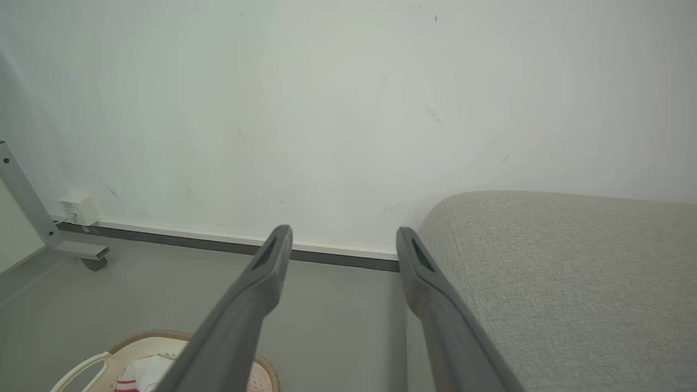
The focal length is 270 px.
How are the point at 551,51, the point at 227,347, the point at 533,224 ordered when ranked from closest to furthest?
the point at 227,347 → the point at 533,224 → the point at 551,51

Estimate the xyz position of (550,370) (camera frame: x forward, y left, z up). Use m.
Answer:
(0.194, -0.159, -0.118)

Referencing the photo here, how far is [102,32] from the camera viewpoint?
1.803 feet

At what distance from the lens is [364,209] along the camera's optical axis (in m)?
0.67

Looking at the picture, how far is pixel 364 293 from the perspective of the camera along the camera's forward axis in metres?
0.70

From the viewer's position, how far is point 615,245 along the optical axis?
27.9cm

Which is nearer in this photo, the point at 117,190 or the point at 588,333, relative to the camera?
the point at 588,333

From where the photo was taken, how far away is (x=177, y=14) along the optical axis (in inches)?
20.01

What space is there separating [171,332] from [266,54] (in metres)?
0.54

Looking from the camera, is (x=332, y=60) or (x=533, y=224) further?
(x=332, y=60)

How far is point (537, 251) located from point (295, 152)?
50.7 cm

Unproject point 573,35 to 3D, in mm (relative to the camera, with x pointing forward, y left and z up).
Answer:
(415, -388, 307)

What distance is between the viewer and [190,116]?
2.035 ft

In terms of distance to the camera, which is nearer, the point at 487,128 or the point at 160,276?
the point at 487,128

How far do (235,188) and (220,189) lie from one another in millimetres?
46

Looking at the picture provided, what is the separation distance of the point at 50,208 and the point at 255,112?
91.9cm

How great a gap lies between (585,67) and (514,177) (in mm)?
224

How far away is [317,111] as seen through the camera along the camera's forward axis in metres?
0.56

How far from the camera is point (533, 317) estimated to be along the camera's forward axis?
0.23m

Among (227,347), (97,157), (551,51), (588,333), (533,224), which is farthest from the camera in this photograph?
(97,157)

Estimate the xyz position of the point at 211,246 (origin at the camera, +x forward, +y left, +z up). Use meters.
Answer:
(0.838, 0.423, -0.093)

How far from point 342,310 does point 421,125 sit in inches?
18.35

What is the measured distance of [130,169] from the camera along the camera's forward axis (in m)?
0.74
